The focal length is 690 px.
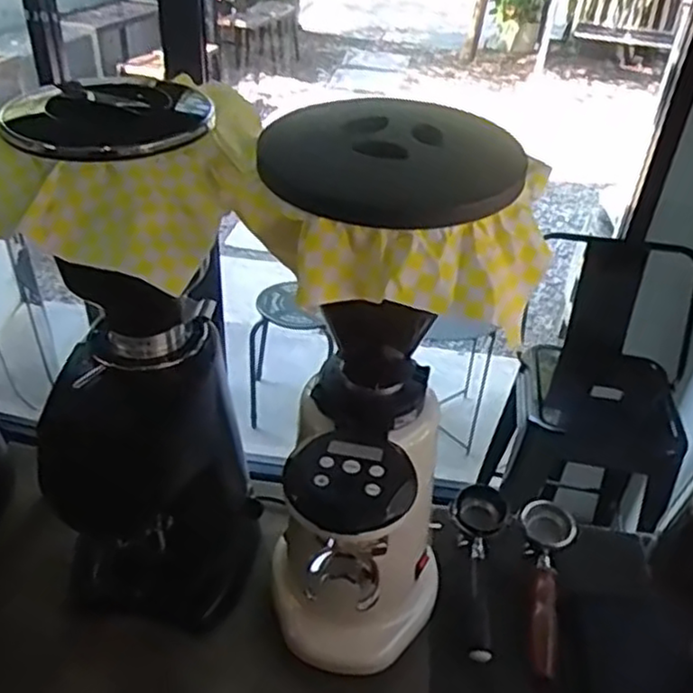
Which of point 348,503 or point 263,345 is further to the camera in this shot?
point 263,345

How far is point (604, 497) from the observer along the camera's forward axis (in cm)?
184.9

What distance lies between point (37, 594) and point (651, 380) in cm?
128.4

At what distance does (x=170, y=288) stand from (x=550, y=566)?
2.176ft

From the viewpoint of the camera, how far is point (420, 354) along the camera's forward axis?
2.848m

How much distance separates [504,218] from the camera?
49.6 cm

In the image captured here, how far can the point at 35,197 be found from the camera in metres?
0.511

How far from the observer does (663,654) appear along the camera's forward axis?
82.7 cm

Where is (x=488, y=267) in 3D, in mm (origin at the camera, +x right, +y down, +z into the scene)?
(98, -54, 474)

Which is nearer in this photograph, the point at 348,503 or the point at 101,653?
the point at 348,503

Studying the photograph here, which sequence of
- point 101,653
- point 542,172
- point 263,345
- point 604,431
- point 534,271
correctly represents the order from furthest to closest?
point 263,345, point 604,431, point 101,653, point 542,172, point 534,271

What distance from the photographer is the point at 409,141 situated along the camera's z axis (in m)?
0.537

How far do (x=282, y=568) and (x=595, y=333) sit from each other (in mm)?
1015

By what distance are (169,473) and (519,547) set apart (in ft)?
1.582

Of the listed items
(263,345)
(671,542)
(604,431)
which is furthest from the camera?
(263,345)

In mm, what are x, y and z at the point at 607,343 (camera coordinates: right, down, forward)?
(595, -7, 1568)

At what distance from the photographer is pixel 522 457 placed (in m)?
1.412

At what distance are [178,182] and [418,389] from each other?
0.305 metres

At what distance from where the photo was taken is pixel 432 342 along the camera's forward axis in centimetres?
286.6

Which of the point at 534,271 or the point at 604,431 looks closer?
the point at 534,271

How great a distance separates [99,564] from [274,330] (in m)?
1.779

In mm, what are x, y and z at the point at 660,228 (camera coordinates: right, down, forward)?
(703, -263, 1539)

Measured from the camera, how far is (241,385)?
97.14 inches
